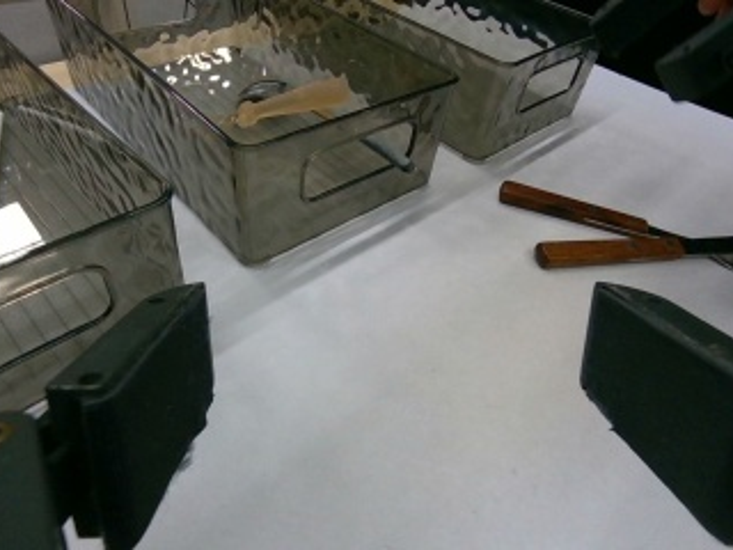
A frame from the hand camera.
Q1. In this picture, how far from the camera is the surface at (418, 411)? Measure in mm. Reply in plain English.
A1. Seen from the camera, the surface at (418, 411) lies at a depth of 222 millimeters.

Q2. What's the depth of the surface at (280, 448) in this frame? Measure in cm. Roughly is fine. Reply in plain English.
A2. Along the camera's viewing axis, the surface at (280, 448) is 20 centimeters out.

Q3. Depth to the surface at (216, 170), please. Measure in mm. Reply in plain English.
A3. The z-distance from the camera to the surface at (216, 170) is 244 millimeters.

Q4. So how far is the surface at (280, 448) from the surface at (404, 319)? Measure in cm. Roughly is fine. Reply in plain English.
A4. The Euclidean distance from the surface at (280, 448) to the surface at (404, 319) measures 9 centimeters.

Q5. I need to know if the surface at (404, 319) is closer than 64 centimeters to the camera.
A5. Yes

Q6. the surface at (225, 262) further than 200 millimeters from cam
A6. Yes

